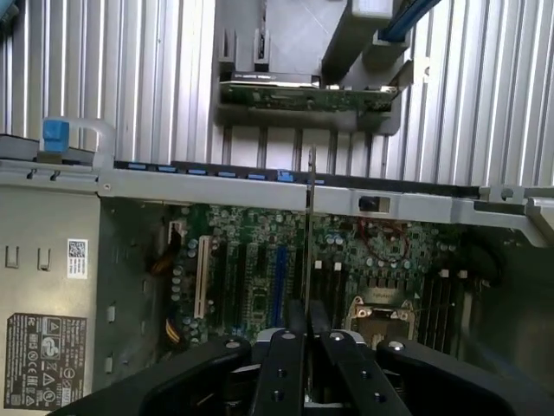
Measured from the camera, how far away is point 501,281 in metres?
0.325

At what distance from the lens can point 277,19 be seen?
0.363 m

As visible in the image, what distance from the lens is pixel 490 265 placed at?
340mm

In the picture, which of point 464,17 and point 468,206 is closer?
point 468,206

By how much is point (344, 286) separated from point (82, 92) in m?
0.354

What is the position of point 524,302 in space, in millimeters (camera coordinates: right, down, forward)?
(218, 79, 296)

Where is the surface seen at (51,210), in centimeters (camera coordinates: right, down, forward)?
(-14.1, -0.1, 21.2)

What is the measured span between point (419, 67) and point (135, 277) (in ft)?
0.928

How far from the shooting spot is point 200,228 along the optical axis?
14.37 inches

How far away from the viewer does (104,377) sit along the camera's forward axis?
0.242 m

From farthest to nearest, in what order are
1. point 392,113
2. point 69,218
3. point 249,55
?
point 249,55
point 392,113
point 69,218

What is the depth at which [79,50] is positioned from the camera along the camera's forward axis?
1.201ft

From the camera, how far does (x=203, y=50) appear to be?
1.216 feet

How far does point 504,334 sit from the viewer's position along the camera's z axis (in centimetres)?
31.8

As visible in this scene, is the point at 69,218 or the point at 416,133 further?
the point at 416,133

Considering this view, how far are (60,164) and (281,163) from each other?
22.1 cm

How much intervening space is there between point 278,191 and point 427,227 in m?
0.229

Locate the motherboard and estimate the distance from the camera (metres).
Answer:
(251,259), 0.369 metres
